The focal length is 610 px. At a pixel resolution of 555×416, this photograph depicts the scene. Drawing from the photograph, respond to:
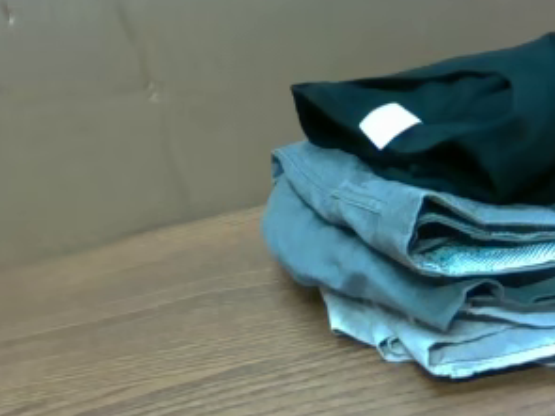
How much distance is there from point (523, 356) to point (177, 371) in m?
0.216

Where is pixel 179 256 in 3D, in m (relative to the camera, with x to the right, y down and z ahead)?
(-0.094, 0.047, 0.572)

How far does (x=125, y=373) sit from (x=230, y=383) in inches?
3.42

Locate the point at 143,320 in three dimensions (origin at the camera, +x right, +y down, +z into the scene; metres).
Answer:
(-0.109, 0.092, 0.484)

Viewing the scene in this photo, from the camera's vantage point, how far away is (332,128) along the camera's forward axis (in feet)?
1.540

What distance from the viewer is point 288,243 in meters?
0.429

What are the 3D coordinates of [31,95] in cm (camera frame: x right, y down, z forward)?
(-24.0, -11.0, 57.6)

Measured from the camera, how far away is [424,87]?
0.463 meters

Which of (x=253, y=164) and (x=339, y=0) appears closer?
(x=339, y=0)

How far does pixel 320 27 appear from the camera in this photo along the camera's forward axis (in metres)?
0.574

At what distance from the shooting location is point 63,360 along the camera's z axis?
458mm

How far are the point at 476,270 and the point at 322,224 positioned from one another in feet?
0.407

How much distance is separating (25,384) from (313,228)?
24.6 cm

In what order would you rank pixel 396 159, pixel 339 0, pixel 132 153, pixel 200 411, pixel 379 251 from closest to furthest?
pixel 379 251
pixel 200 411
pixel 396 159
pixel 339 0
pixel 132 153

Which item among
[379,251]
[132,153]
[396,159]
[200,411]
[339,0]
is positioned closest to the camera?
[379,251]

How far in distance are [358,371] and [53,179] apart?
1.289ft

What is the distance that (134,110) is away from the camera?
0.592 meters

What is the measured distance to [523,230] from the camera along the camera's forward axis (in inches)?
12.65

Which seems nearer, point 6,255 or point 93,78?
point 93,78

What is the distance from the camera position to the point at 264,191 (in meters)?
0.639

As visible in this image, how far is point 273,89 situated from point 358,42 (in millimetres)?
88

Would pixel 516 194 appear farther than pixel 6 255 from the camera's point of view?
No

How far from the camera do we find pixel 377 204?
0.354 metres
